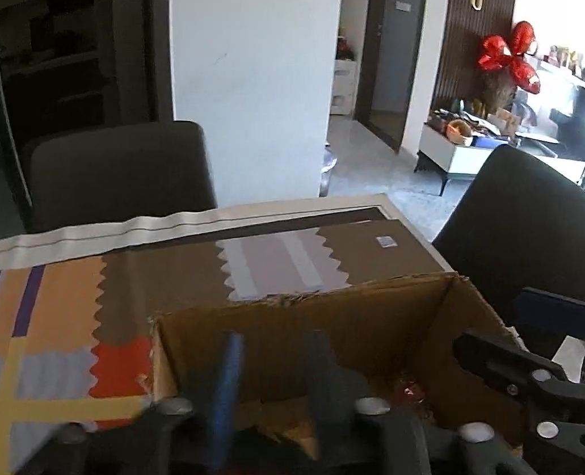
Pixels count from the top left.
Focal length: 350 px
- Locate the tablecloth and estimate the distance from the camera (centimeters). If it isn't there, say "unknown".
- (38, 331), 32.8 cm
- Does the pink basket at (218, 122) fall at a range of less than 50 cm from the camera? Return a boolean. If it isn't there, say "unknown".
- unknown
